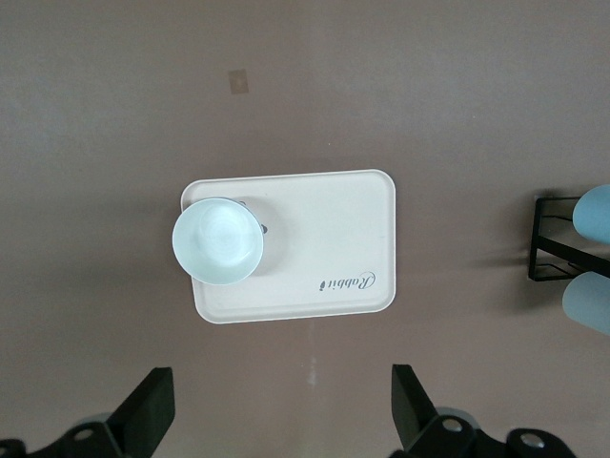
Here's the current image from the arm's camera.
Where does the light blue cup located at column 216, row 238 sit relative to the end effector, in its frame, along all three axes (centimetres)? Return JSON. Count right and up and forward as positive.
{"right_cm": -12.0, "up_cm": 2.4, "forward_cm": 36.3}

